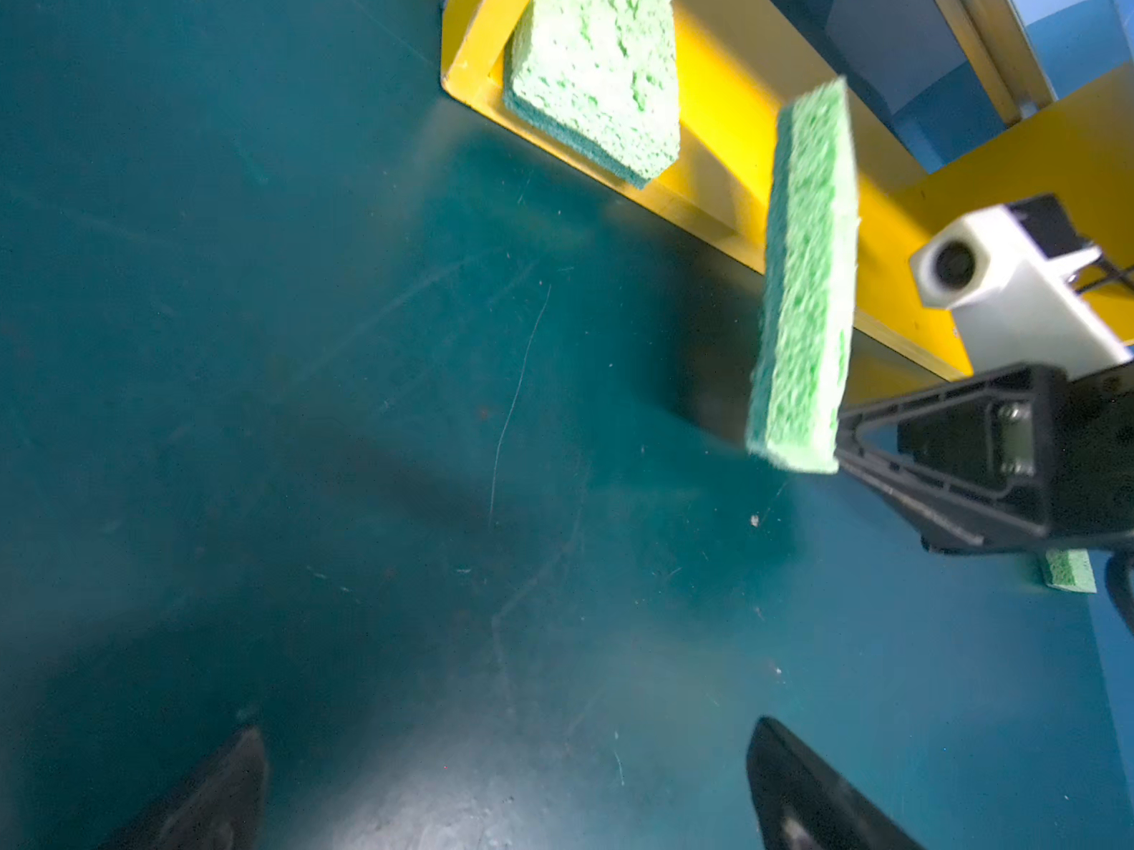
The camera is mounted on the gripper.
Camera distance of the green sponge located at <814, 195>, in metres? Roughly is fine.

0.17

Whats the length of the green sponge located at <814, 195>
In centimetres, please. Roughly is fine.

13

